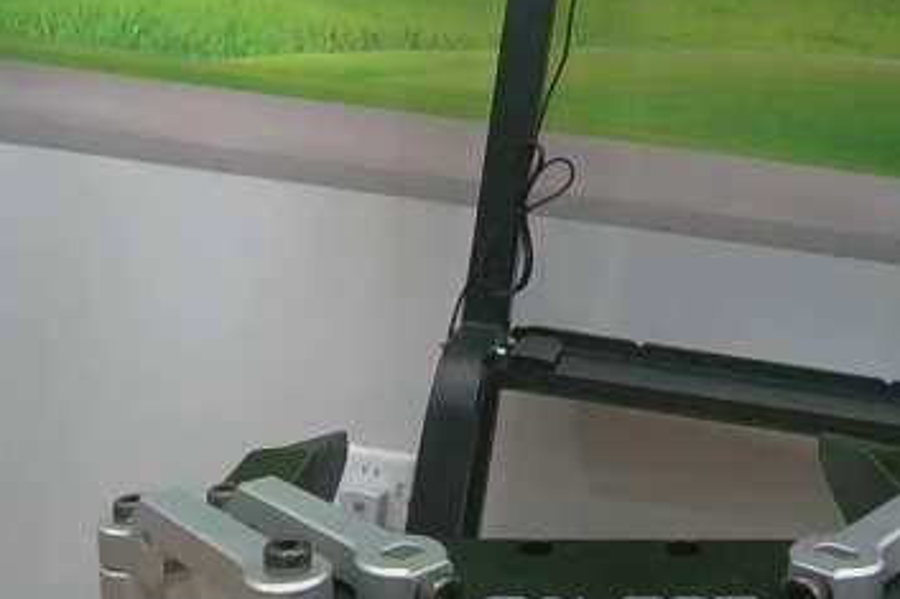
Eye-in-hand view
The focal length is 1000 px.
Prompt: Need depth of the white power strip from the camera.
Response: 100.7cm.

